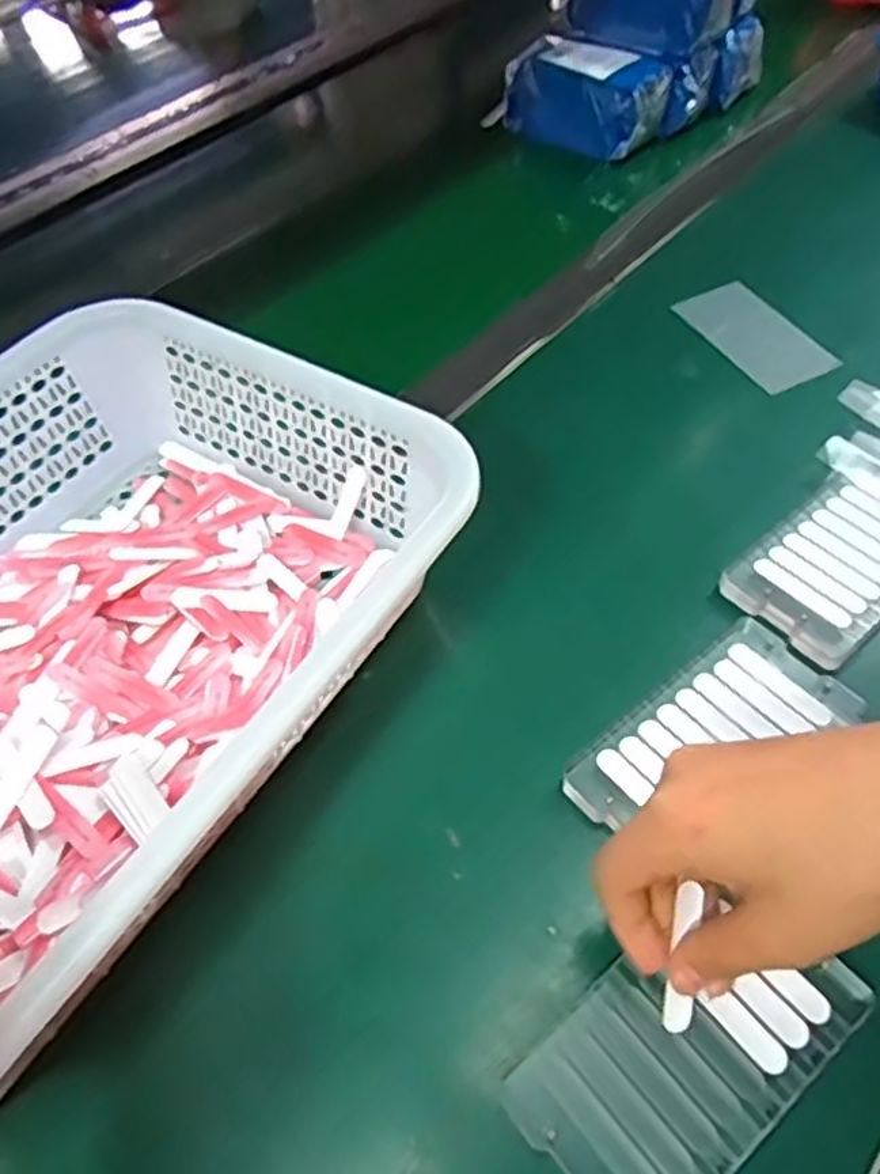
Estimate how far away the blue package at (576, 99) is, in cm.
70.8
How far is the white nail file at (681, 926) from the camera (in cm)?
29.6
